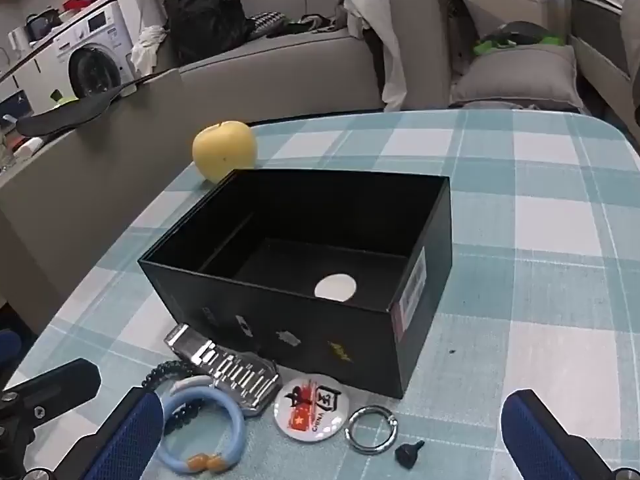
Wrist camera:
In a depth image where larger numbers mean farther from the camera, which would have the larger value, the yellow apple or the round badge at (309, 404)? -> The yellow apple
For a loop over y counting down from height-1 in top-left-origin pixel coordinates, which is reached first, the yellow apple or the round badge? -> The round badge
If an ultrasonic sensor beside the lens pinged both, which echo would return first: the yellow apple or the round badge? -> The round badge
